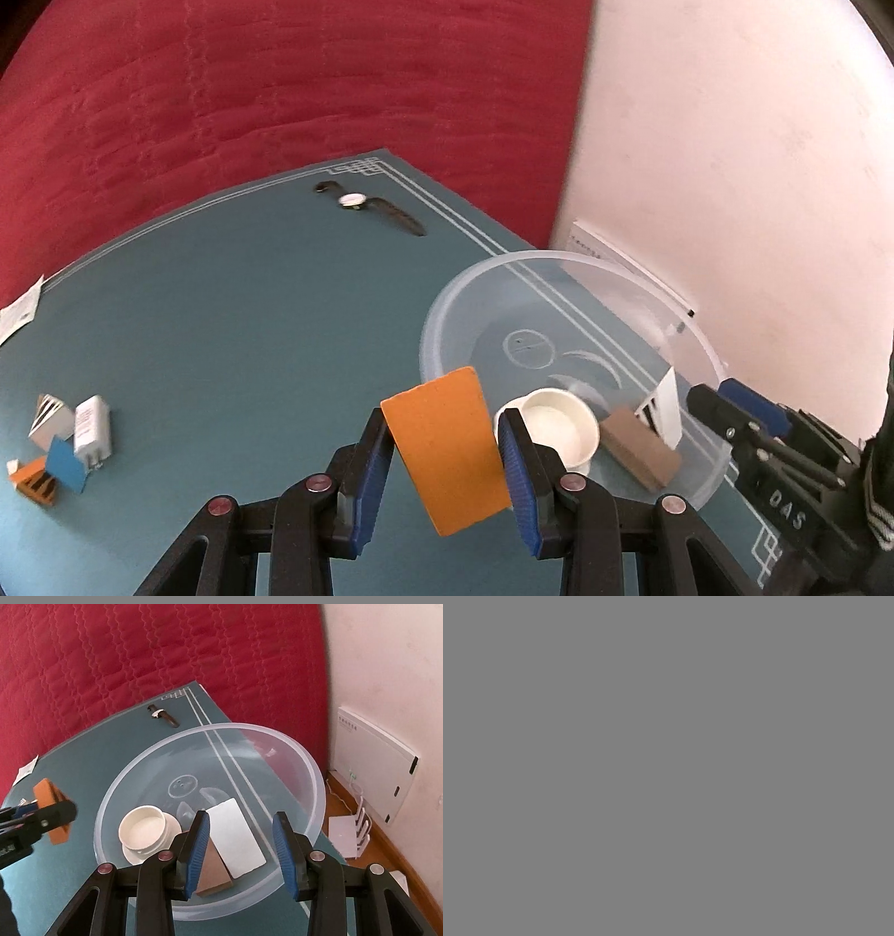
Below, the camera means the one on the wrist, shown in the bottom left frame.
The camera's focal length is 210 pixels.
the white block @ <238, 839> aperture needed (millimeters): 29
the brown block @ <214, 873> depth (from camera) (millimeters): 135
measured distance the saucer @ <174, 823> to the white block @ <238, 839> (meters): 0.06
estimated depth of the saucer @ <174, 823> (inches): 7
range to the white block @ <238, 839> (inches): 6
